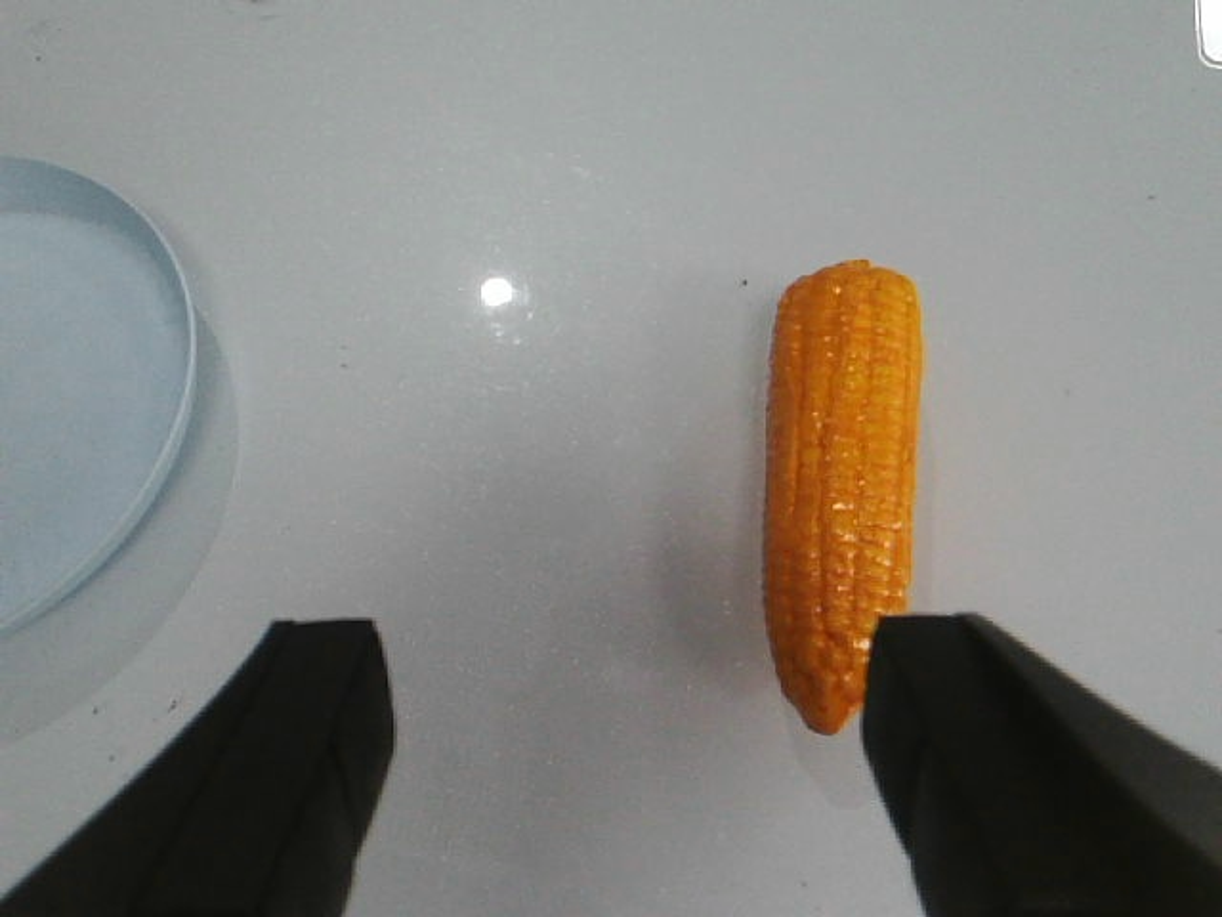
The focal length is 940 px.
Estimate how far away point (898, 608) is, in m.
0.244
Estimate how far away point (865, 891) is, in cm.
25.3
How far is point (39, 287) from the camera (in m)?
0.339
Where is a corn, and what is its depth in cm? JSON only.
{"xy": [846, 335], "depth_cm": 26.8}
